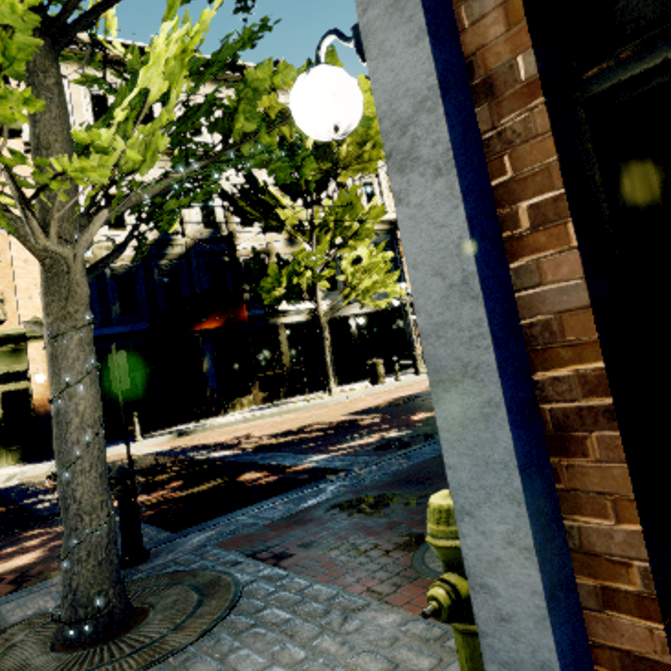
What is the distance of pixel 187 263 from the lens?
74.5ft

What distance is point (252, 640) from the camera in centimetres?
375

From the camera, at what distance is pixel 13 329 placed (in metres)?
18.7

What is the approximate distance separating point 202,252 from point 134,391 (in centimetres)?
565

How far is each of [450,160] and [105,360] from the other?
20.5m

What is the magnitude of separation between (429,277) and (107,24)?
20.3ft

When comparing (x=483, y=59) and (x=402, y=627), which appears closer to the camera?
(x=483, y=59)

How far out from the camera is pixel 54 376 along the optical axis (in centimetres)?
441

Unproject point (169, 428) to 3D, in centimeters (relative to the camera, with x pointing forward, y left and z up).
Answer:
(2155, 560, -306)

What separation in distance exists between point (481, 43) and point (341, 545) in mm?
4329

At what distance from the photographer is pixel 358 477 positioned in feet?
24.4

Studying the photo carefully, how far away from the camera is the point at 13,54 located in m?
2.45

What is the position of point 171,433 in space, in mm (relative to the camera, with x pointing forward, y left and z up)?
(19202, 4925, -2893)

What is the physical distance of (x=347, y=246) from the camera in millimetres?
20881

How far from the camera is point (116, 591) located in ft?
14.6

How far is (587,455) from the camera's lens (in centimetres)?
169

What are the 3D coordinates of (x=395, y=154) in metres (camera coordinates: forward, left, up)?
(1.94, -0.21, 0.62)

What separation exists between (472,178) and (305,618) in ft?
10.2

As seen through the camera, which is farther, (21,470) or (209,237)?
(209,237)

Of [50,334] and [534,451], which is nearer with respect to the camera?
[534,451]

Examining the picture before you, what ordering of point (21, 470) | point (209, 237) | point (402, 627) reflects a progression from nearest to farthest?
point (402, 627) → point (21, 470) → point (209, 237)

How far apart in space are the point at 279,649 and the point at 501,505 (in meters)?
2.30

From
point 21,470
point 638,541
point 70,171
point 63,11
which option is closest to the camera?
point 638,541
